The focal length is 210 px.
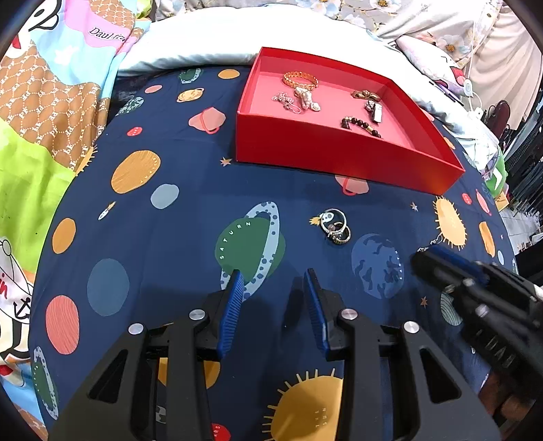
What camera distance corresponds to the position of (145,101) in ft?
0.748

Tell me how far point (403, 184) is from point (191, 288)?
0.700 ft

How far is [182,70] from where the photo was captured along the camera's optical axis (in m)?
0.280

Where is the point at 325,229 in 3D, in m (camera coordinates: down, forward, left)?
(0.007, 0.153, -0.040)

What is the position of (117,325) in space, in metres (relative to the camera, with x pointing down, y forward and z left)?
(0.069, 0.098, 0.101)

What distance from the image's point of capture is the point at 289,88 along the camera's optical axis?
0.872ft

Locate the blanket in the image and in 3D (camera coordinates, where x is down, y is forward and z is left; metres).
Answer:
[176, 257], at (0.024, 0.130, 0.063)

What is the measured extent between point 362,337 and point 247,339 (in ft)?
0.242

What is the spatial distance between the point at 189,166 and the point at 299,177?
3.79 inches

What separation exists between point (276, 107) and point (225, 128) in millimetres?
75

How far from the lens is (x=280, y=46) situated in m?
0.298

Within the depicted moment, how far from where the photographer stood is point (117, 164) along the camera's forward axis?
0.163 metres

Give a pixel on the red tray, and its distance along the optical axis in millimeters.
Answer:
(327, 154), 162 millimeters

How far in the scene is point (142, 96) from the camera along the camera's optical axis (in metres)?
0.235

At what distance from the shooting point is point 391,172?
17.3 centimetres

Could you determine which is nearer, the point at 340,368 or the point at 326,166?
the point at 340,368

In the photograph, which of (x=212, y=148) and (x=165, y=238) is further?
(x=212, y=148)

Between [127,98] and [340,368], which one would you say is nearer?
[340,368]

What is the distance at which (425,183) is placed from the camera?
0.589 ft
